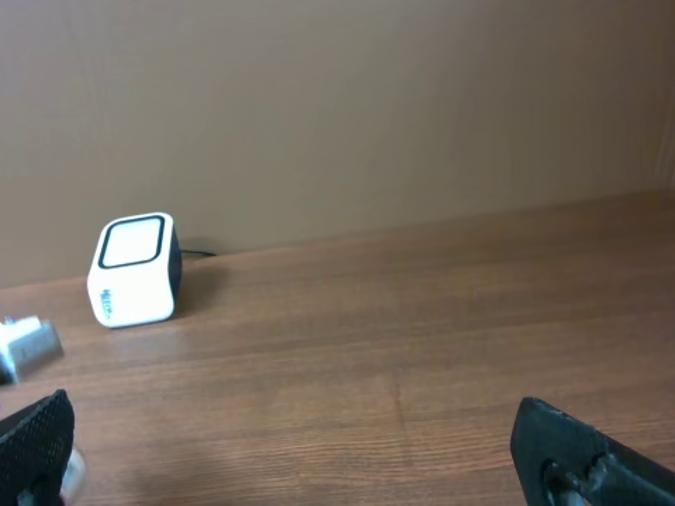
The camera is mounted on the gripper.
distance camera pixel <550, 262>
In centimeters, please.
The camera is 52.2 centimeters from pixel <550, 262>.

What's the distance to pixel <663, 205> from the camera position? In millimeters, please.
I'd say 624 millimeters.

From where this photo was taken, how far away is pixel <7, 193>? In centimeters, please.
That's 55.7 centimeters.

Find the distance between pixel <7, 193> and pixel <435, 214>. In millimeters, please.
Looks like 574 millimeters.

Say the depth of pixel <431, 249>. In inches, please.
Looks like 22.8 inches.

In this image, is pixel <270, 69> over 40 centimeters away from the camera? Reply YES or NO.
YES.

